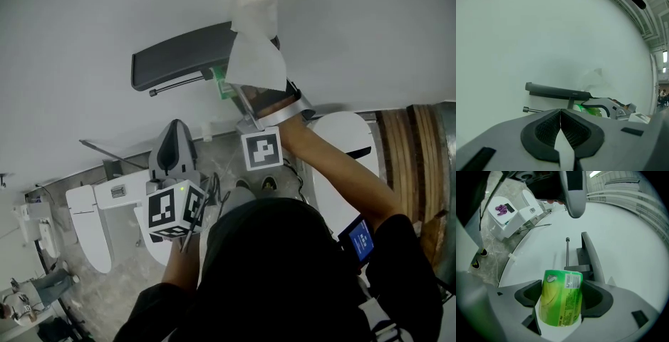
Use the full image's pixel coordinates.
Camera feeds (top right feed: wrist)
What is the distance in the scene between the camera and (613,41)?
36.7 centimetres

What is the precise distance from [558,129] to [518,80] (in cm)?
23.2

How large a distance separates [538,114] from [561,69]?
0.223 m

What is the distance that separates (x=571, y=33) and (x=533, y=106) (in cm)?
38.5

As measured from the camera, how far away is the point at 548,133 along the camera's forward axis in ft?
0.267

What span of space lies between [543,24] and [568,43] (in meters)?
0.150

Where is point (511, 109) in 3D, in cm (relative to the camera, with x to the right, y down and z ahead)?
(-21.2, 10.6, 24.4)

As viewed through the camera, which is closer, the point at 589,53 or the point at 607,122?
the point at 607,122

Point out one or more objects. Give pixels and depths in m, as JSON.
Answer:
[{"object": "holder", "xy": [556, 91], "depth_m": 0.193}]

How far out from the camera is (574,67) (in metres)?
0.299

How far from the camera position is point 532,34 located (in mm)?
233

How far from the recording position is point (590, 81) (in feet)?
1.088

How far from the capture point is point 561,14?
10.15 inches

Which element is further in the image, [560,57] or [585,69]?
[585,69]

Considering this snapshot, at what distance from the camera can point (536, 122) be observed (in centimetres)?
6.9

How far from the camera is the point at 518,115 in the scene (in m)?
0.255

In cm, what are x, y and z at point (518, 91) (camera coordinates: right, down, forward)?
(-17.5, 3.0, 24.7)
